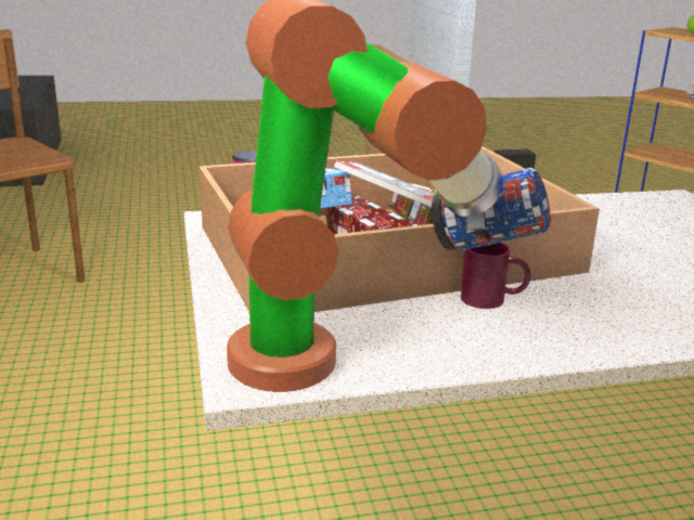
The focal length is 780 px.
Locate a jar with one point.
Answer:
(502, 217)

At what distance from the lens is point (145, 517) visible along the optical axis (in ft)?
5.908

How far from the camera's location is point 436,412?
220.7 centimetres

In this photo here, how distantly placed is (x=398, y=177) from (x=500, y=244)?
0.416 meters

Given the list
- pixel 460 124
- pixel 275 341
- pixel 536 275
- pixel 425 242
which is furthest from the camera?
pixel 536 275

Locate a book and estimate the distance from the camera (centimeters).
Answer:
(386,182), 131.1 centimeters

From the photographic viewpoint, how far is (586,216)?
1309mm

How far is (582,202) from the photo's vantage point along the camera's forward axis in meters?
1.341

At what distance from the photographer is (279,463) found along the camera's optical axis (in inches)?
78.22

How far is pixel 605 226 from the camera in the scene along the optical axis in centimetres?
157.5

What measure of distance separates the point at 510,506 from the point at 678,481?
45.9 cm

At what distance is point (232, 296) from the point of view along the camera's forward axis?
4.059 feet

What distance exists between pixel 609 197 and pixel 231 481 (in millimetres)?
1121

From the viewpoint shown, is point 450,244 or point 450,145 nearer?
point 450,145

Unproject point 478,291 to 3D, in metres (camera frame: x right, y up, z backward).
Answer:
(0.205, -0.050, -1.211)

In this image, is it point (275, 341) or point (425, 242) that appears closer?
point (275, 341)

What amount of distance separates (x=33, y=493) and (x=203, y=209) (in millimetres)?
888

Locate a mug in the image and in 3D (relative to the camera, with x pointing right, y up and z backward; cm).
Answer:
[489, 275], at (21.9, -2.4, -119.7)

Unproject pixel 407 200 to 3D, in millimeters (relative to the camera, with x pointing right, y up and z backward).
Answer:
(115, 113, -1495)

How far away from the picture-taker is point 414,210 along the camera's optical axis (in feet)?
4.799
